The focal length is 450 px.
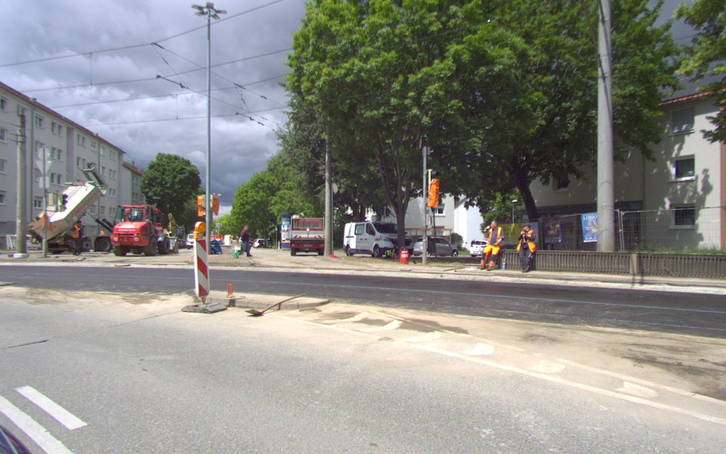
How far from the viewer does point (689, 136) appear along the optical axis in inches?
960

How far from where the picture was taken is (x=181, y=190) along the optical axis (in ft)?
239

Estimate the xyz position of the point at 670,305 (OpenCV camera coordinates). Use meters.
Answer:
(5.20, 1.30, 7.50)

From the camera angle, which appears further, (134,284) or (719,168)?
(719,168)

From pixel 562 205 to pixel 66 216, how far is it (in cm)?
3144

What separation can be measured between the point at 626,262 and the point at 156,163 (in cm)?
7184

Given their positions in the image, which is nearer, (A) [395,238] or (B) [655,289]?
(B) [655,289]

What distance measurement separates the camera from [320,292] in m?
10.0

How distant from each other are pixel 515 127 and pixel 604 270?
25.2ft

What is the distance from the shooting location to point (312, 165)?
41291mm

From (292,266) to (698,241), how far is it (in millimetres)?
21943

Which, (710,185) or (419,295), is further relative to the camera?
(710,185)

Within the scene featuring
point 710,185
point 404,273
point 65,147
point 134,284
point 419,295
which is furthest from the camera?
point 65,147

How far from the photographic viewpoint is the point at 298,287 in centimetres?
1077

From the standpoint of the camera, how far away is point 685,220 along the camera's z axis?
29.0 m

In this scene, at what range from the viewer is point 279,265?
56.6ft

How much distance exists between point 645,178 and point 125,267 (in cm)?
2775

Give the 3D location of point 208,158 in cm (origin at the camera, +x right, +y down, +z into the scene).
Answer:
(-776, -335, 2246)

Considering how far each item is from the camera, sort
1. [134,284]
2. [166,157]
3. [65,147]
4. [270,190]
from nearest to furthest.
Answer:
1. [134,284]
2. [65,147]
3. [270,190]
4. [166,157]

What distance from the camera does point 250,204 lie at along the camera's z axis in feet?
224

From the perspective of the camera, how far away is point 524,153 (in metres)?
27.7

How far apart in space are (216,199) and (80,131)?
44.0m

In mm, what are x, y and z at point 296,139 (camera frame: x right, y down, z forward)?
(-6371, -8224, 42985)
